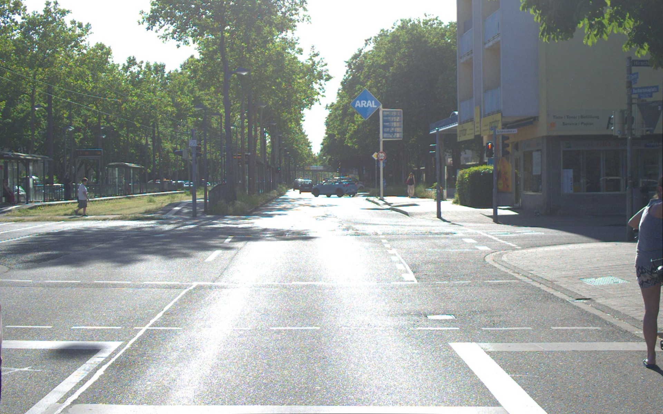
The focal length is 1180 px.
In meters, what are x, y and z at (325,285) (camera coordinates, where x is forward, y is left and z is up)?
(16.96, 0.06, -1.18)

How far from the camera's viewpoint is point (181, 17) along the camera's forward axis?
55.4 m

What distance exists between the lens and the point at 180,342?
1100 cm

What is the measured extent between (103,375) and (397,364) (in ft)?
8.03

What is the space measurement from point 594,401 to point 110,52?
237 ft

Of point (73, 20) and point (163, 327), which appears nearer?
point (163, 327)

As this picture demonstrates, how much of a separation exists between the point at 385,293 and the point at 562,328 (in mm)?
4123

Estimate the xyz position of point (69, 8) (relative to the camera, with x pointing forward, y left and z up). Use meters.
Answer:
(66.24, 14.56, 10.79)

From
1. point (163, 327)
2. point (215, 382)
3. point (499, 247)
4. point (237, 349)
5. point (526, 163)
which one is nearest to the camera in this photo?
point (215, 382)

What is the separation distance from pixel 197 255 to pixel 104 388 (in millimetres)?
14598

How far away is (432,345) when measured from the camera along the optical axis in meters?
10.9

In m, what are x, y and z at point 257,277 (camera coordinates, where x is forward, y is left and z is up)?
(18.47, 1.12, -1.15)

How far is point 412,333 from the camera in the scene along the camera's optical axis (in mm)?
11694

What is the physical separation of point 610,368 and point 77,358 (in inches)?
175

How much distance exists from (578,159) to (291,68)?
21.1m

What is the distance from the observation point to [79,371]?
9389 mm

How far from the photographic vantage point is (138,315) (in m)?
13.1

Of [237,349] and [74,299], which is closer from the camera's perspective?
[237,349]

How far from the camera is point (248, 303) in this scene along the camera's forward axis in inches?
567

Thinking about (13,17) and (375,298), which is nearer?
(375,298)

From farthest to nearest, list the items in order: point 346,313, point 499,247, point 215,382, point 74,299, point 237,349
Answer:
point 499,247 → point 74,299 → point 346,313 → point 237,349 → point 215,382

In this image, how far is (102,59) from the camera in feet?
257

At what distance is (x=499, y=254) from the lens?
75.6ft
